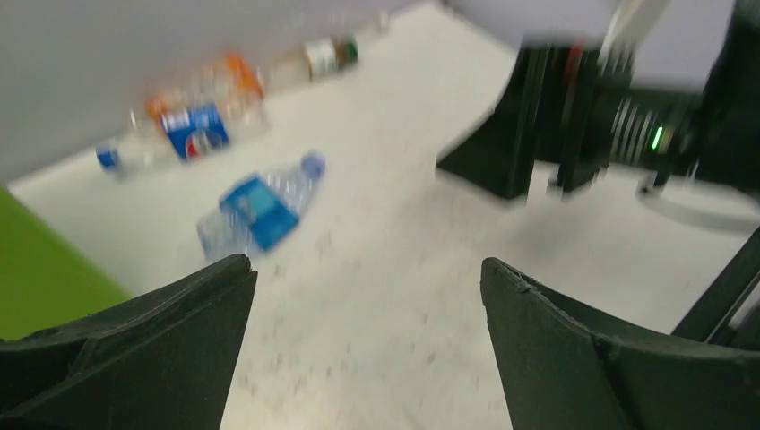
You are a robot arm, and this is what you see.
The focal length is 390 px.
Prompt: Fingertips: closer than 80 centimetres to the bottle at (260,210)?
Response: yes

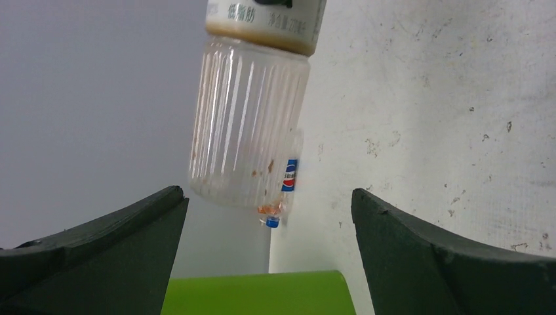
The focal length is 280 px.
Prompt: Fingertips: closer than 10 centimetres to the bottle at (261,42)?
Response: yes

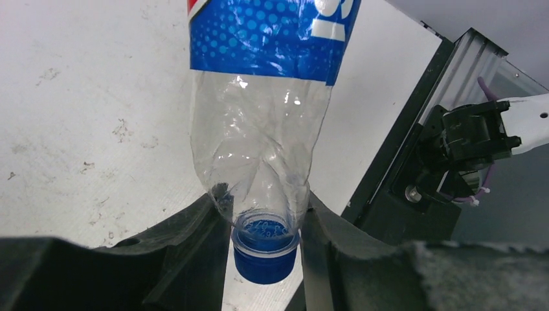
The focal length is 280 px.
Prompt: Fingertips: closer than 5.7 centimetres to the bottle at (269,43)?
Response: no

